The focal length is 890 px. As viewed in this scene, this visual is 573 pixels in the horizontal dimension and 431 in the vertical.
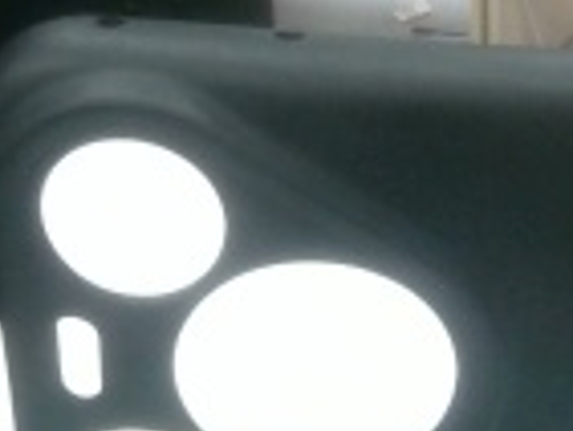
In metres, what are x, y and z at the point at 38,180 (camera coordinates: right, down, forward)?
(-0.024, -0.003, 0.085)

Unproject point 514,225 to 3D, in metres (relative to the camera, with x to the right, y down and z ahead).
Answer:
(0.022, 0.001, 0.086)

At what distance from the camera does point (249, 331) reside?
0.295 ft

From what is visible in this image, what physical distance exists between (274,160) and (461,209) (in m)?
0.019

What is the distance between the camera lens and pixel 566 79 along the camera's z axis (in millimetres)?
83

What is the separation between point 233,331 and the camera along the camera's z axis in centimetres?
9.0

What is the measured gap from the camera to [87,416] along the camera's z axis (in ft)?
0.310

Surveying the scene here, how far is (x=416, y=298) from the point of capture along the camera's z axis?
8.9 centimetres

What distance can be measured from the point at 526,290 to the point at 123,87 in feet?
0.144

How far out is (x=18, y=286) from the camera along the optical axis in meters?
0.090

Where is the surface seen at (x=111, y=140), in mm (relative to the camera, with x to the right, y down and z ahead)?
(-16, -7, 82)

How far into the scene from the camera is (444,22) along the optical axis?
7.365 feet

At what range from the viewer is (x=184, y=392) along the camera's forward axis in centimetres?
9.3

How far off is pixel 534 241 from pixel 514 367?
0.014 m

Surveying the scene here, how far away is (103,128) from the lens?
0.082 m

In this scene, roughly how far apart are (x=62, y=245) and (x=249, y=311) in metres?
0.019

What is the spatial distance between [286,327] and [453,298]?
0.017m
